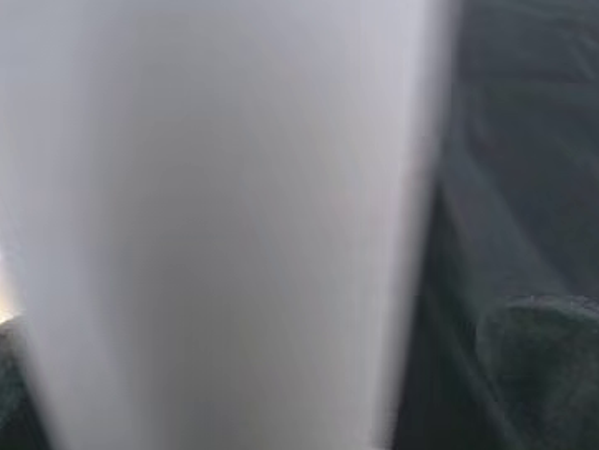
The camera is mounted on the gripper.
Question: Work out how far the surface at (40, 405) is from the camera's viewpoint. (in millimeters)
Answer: 67

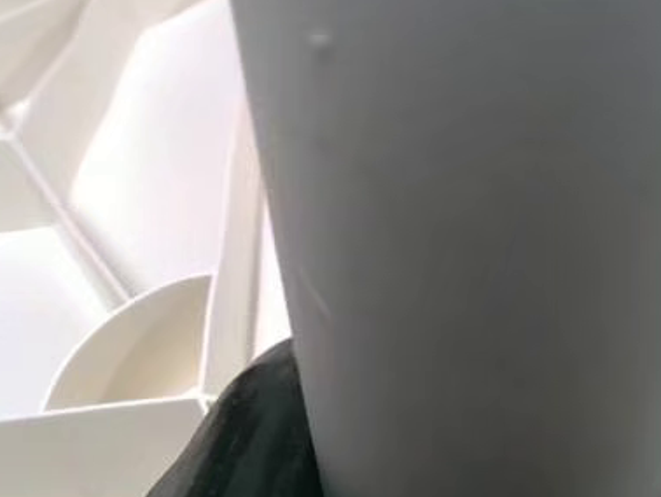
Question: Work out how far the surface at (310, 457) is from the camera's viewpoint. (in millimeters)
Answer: 66

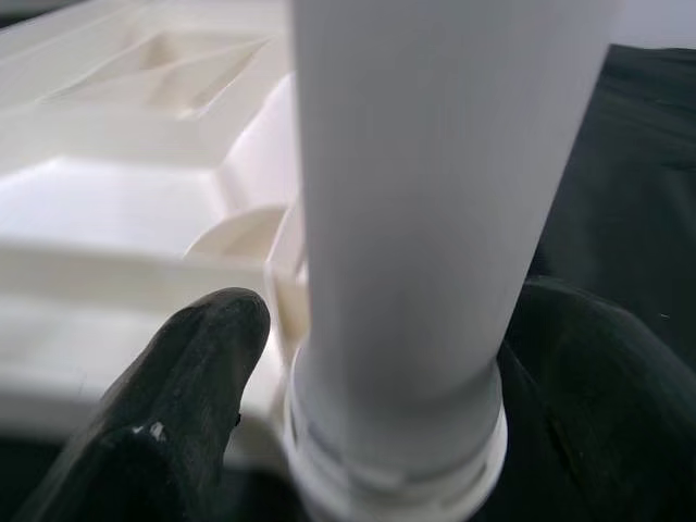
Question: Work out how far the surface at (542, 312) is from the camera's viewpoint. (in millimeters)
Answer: 73

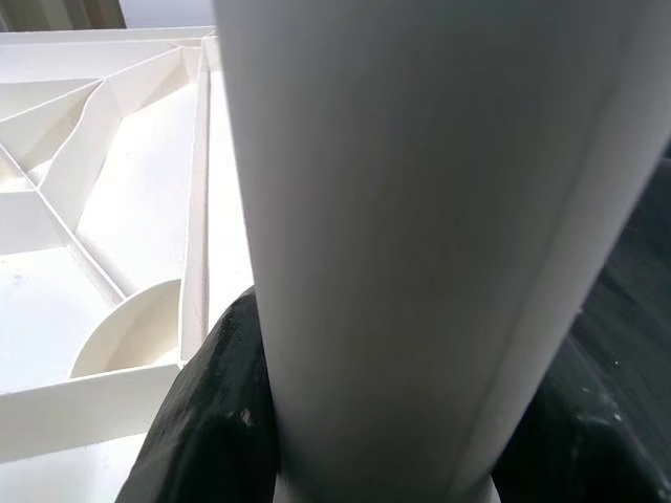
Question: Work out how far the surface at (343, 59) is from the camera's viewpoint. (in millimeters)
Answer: 40

